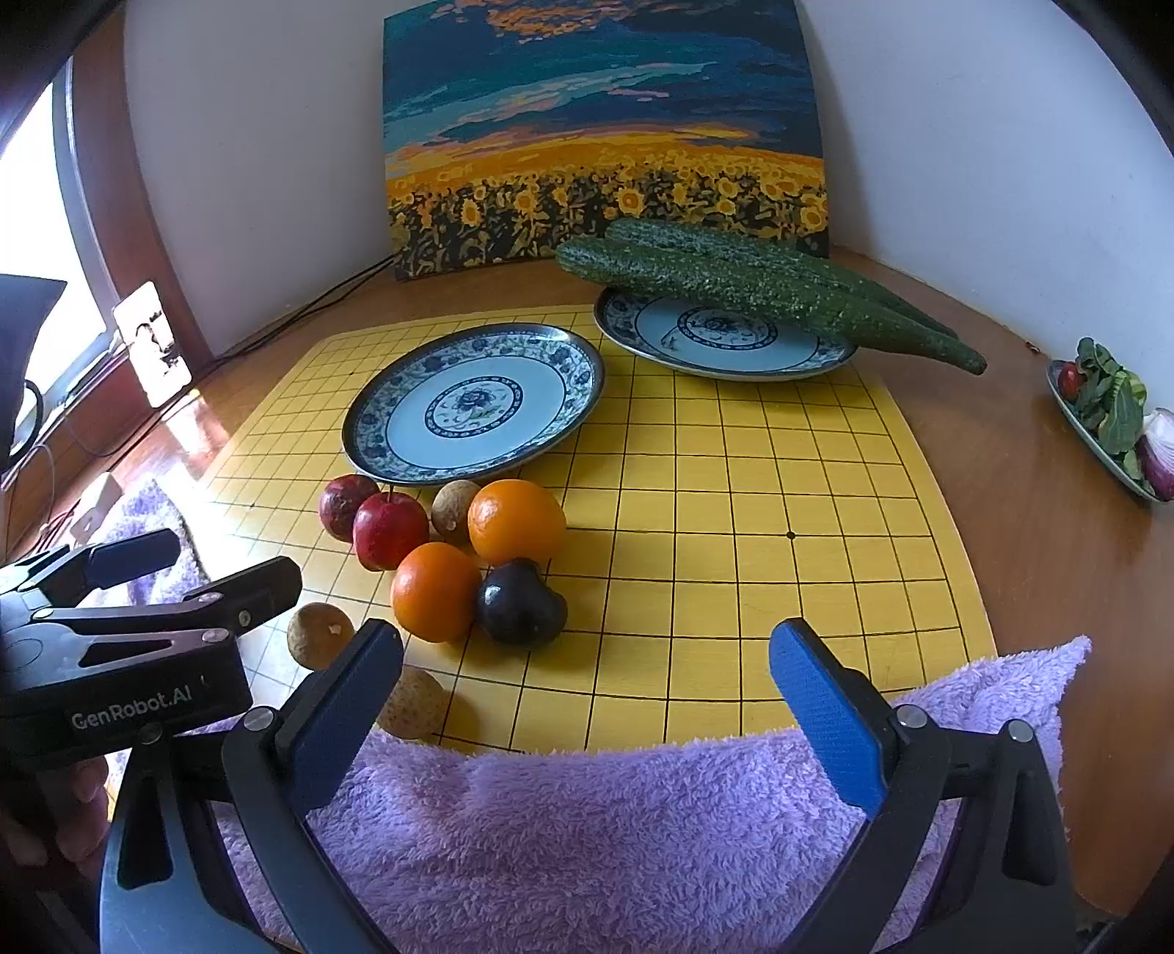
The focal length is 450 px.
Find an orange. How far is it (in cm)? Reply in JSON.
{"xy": [515, 518], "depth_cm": 15.0}
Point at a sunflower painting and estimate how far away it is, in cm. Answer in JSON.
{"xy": [536, 124], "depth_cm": 35.7}
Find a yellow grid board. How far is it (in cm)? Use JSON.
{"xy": [723, 508], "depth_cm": 18.1}
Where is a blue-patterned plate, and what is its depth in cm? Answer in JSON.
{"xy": [475, 402], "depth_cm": 24.3}
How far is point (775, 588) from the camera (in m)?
0.153
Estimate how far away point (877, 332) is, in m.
0.202
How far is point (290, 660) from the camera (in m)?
0.147
